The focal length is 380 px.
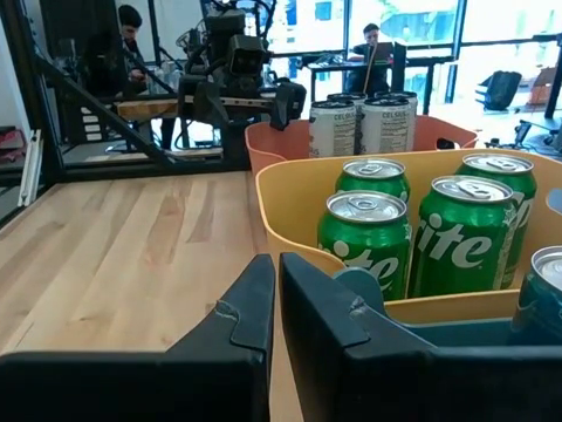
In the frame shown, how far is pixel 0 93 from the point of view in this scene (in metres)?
2.709

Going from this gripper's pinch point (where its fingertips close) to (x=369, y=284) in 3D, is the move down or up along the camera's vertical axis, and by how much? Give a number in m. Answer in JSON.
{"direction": "down", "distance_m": 0.023}

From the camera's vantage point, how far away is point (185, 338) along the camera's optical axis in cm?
6.0

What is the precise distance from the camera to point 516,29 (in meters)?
3.253

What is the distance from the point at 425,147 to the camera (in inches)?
21.74

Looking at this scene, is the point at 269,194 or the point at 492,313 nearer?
the point at 492,313

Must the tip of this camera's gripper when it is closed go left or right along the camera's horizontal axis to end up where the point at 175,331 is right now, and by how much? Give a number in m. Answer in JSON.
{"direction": "left", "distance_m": 0.100}

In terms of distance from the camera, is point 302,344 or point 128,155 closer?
point 302,344

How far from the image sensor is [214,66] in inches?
22.32

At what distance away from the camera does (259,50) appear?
1.735ft

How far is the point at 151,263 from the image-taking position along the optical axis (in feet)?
1.529

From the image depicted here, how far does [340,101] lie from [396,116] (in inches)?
2.68

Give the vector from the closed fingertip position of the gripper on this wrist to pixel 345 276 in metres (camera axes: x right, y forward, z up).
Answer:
(0.035, 0.106, -0.018)

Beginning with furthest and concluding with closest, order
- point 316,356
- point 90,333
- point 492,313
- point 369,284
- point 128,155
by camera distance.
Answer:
point 128,155
point 90,333
point 492,313
point 369,284
point 316,356

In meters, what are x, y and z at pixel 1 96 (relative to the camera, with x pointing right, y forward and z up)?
(-2.141, 2.719, 0.877)

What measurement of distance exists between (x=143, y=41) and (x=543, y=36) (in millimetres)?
3137

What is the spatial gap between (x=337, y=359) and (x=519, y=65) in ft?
13.110

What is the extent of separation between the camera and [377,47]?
1.991 metres

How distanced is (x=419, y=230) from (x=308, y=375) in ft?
0.813

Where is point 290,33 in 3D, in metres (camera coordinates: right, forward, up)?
(0.079, 3.242, 1.507)

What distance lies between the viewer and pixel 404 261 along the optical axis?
264 millimetres

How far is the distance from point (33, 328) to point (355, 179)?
33.5 cm

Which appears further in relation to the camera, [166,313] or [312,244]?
[312,244]

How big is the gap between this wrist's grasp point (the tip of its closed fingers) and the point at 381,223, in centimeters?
15.6

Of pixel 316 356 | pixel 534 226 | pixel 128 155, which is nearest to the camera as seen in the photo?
pixel 316 356

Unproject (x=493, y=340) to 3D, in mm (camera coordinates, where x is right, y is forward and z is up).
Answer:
(127, 238, -77)

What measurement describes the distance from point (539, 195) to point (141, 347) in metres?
0.397
